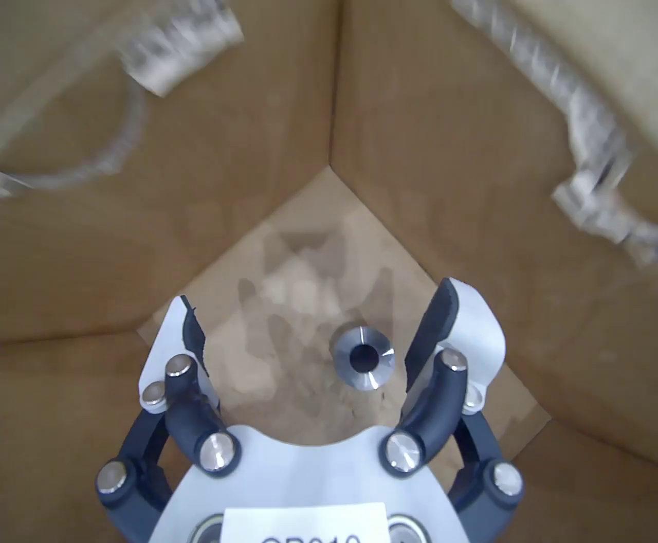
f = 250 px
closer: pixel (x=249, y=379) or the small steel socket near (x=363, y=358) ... small steel socket near (x=363, y=358)
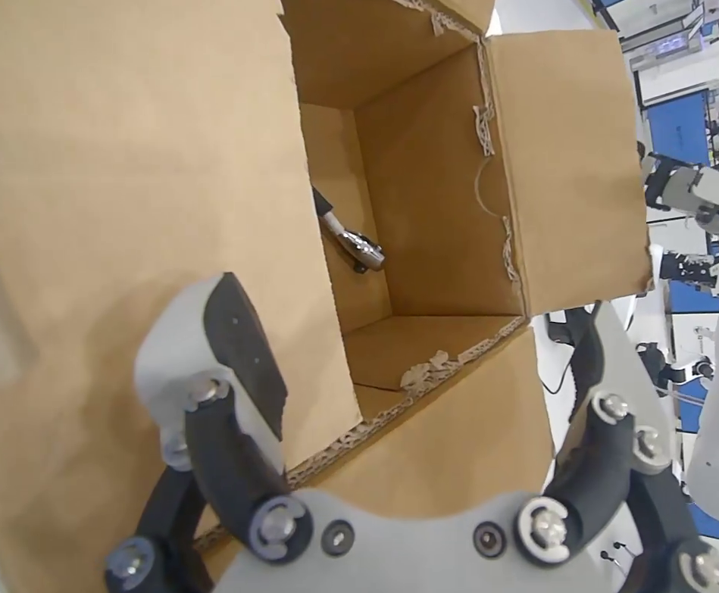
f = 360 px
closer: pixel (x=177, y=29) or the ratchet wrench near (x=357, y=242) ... pixel (x=177, y=29)
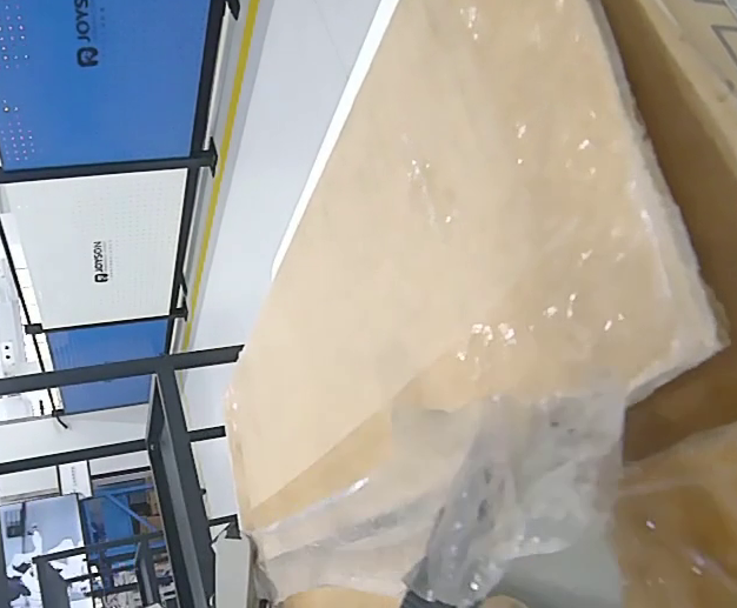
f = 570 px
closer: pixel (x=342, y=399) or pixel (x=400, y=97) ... pixel (x=400, y=97)
